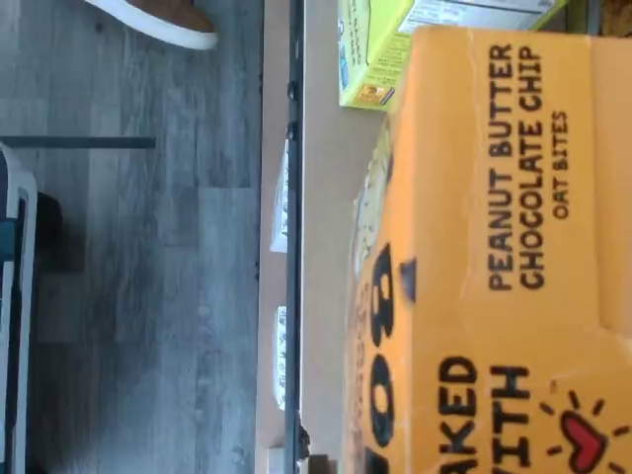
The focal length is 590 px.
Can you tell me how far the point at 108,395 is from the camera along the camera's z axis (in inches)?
37.11

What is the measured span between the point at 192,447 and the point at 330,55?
81.2 centimetres

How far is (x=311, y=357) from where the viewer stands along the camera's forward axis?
253mm

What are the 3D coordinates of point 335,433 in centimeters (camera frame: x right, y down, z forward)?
(0.4, 7.7, 24.8)

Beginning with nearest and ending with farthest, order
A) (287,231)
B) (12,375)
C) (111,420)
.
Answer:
(287,231), (12,375), (111,420)

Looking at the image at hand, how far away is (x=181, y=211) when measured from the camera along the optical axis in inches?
39.33

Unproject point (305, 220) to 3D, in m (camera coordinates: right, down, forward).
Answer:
(-0.008, -0.012, 0.262)

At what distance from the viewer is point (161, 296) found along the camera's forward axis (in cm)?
97.4

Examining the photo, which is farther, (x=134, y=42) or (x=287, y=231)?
(x=134, y=42)

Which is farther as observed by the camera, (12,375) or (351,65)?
(12,375)

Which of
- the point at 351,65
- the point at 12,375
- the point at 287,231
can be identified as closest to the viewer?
the point at 351,65

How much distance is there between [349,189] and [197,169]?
2.587 ft

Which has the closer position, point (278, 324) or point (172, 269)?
point (278, 324)

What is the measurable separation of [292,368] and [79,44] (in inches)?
36.80

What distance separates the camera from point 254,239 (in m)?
1.01

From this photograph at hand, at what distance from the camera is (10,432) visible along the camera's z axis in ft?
2.10

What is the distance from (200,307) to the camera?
97.9cm

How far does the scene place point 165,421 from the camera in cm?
94.7

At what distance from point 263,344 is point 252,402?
118mm

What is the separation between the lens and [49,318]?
3.116 feet

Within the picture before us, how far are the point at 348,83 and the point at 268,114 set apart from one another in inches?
28.90

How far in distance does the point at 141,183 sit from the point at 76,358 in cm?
30.0

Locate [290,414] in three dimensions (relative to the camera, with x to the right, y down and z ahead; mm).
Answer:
(-15, 76, 272)
